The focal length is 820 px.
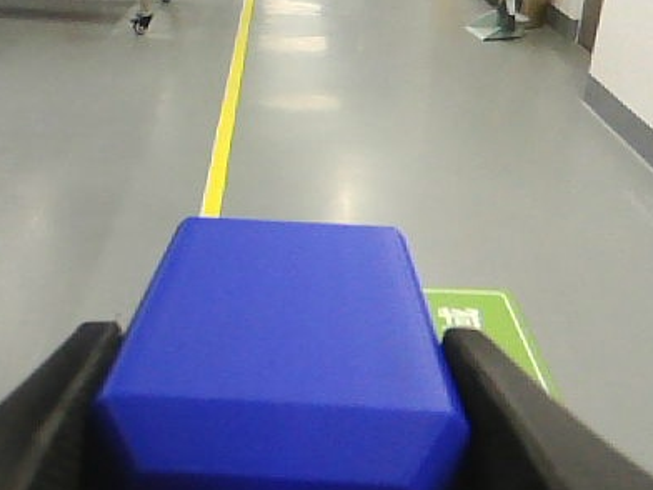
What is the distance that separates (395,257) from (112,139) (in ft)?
9.04

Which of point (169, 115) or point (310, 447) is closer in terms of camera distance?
point (310, 447)

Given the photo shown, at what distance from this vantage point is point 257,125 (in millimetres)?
2952

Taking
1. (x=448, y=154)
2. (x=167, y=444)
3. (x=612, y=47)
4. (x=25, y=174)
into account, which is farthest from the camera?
(x=612, y=47)

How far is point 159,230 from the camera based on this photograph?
222.9cm

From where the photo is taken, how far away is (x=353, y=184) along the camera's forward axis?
100.79 inches

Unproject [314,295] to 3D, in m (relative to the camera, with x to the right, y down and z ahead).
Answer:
(-0.002, 0.007, 0.121)

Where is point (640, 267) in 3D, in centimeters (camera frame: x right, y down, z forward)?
(81.5, 5.5, 222.1)

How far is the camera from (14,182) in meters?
2.43

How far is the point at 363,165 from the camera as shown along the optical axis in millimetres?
2693

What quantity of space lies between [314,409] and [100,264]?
2034 millimetres

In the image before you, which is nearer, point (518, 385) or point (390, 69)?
point (518, 385)

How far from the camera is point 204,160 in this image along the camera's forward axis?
265.9 centimetres

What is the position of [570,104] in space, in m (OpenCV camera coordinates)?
(0.981, -0.570, 3.362)

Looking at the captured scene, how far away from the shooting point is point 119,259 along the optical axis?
2.09 meters

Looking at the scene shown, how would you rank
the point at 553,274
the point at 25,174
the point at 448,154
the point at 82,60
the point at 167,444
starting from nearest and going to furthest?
the point at 167,444
the point at 553,274
the point at 25,174
the point at 448,154
the point at 82,60

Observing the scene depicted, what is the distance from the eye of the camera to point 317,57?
147.22 inches

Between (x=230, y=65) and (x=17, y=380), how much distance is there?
86.64 inches

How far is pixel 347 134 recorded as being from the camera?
2.94 meters

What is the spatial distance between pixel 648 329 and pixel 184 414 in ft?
6.62

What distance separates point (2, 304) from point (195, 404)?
6.306 ft

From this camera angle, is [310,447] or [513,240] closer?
[310,447]

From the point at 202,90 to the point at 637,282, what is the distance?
183.7cm
